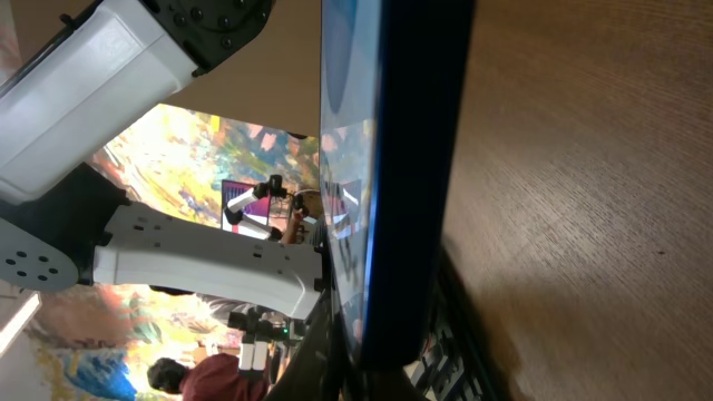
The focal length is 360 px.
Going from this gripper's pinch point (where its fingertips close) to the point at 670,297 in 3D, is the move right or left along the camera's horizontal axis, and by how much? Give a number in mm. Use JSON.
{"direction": "right", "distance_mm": 181}

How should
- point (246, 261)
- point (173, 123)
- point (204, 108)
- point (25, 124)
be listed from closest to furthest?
point (25, 124) < point (246, 261) < point (204, 108) < point (173, 123)

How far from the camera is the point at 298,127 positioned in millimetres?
848

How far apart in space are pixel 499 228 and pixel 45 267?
0.399 meters

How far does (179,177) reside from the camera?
253.3 cm

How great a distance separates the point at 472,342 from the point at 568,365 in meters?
0.113

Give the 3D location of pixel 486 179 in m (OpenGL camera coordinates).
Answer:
(0.146, 0.022, -0.398)

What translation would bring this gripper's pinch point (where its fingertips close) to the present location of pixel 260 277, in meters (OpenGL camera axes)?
(-0.089, -0.039, -0.250)

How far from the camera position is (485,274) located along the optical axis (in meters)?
0.375

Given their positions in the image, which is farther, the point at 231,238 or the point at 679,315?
the point at 231,238

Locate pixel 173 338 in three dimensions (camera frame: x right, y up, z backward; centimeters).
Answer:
(-163.0, -124.8, -325.2)

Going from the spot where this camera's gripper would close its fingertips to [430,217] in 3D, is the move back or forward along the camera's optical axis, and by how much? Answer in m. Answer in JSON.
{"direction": "back", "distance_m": 0.058}

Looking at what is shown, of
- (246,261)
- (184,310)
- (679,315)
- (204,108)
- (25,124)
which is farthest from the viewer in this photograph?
(184,310)

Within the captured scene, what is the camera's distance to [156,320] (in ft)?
10.340

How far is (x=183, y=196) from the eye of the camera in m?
2.602

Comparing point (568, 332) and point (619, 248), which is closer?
point (619, 248)

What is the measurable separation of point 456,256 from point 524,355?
146 mm

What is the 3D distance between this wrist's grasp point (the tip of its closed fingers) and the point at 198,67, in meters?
0.194

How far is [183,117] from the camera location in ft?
7.701

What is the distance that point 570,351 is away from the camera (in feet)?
0.859

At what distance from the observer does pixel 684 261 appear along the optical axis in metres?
0.201

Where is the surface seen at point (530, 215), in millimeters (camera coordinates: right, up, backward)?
(159, -14, -323)

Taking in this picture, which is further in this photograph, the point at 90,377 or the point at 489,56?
the point at 90,377

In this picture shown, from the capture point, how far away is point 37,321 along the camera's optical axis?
3.001 meters

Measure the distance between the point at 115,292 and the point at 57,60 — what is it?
3.413m

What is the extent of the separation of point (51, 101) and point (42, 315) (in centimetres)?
380.2

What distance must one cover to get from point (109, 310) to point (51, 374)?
93.1cm
